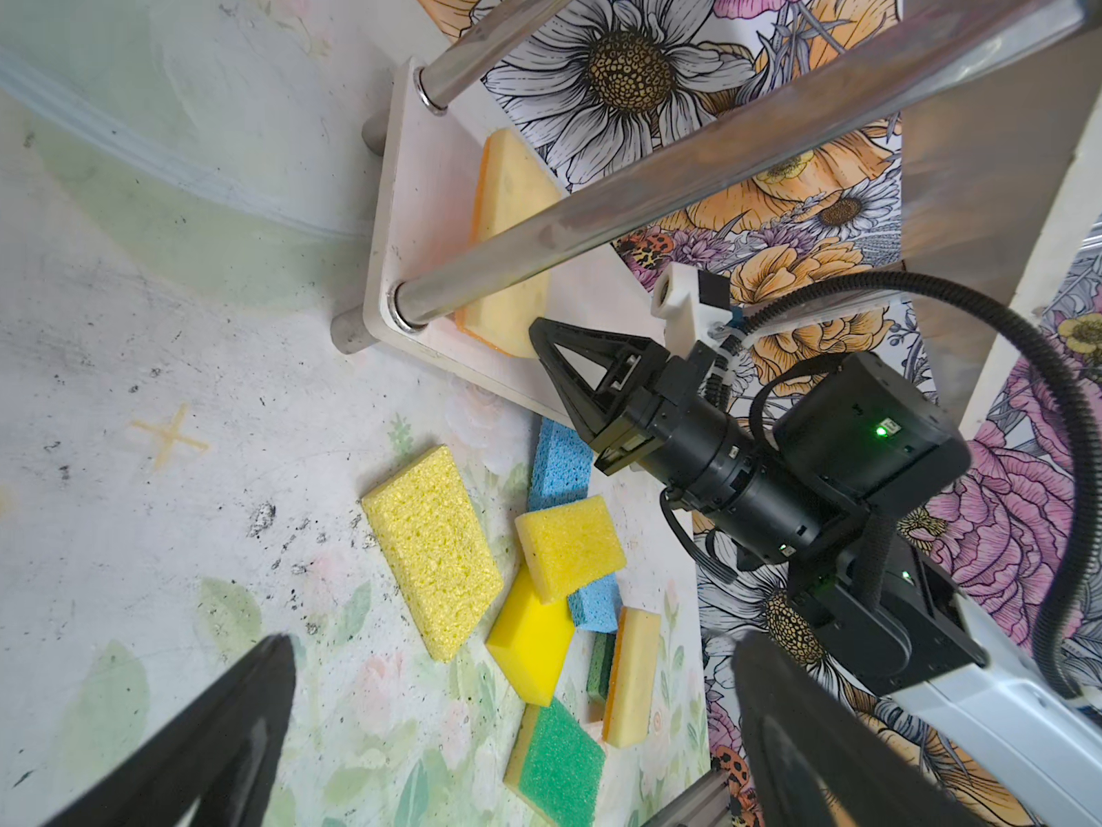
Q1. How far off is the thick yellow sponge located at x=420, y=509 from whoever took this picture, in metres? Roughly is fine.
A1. Roughly 0.32 m.

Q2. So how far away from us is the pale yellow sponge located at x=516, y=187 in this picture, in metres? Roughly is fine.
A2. Roughly 0.29 m.

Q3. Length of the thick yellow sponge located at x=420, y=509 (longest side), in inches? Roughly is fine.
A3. Roughly 5 in.

